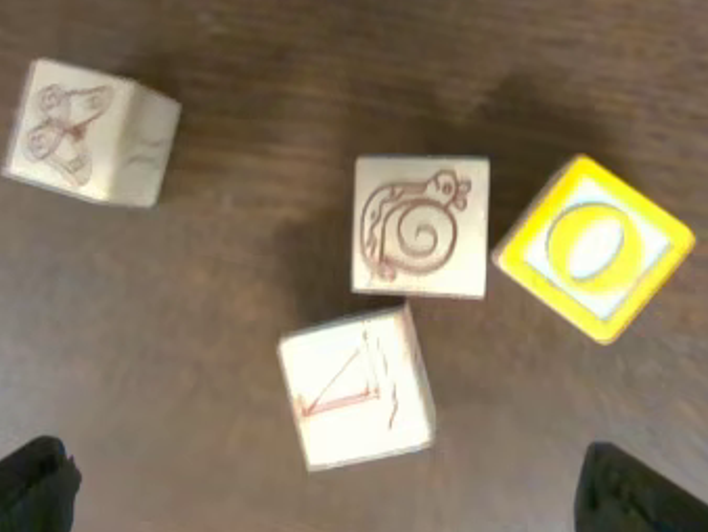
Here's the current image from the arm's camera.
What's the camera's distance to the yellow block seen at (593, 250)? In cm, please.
about 14.8 cm
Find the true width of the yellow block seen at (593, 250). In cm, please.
about 3.1 cm
